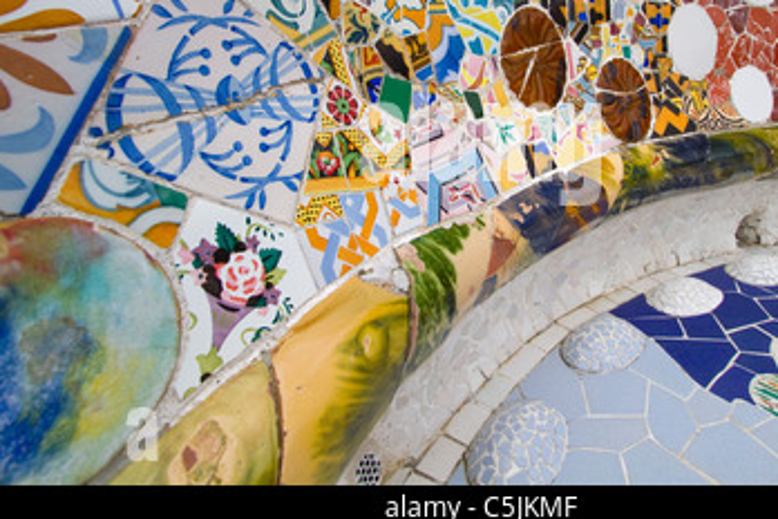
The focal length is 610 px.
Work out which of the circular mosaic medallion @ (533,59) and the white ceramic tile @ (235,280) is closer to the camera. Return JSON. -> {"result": "white ceramic tile"}
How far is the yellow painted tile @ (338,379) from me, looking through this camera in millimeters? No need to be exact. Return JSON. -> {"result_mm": 621}
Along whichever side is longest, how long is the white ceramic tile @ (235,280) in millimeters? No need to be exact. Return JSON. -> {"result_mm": 198}
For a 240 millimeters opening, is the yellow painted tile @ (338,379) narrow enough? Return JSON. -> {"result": true}
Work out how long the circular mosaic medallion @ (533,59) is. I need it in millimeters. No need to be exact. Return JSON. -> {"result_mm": 173}
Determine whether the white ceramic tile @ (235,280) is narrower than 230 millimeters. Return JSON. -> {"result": true}
